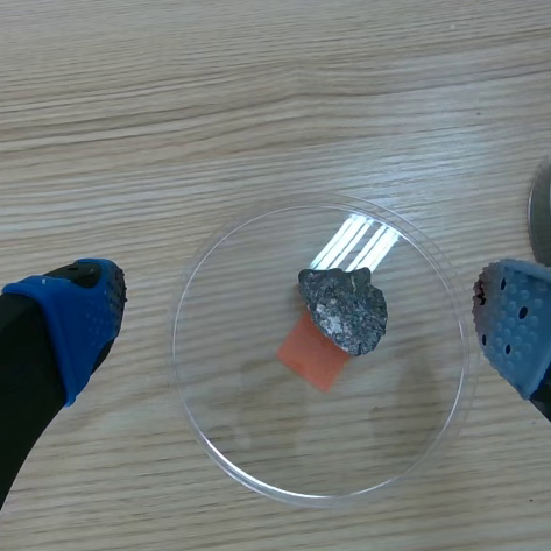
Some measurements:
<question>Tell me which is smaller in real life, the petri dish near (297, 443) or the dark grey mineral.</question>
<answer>The dark grey mineral.</answer>
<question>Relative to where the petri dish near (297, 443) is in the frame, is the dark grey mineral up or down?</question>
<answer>Up.</answer>
